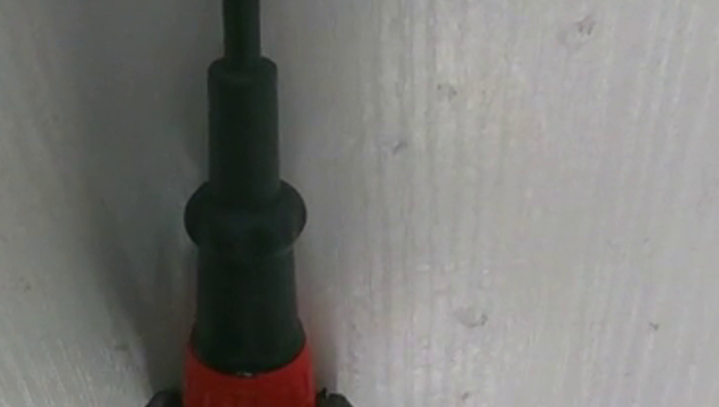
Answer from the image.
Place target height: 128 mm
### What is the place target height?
128 mm

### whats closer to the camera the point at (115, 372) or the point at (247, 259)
The point at (247, 259).

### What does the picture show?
A black, stepped cylindrical object with a rounded bulge and a red section at the bottom, against a pale, wood-grained surface.

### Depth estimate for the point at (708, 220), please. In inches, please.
Roughly 5.4 inches.

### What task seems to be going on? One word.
Unclear

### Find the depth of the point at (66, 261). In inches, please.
Roughly 4.9 inches.

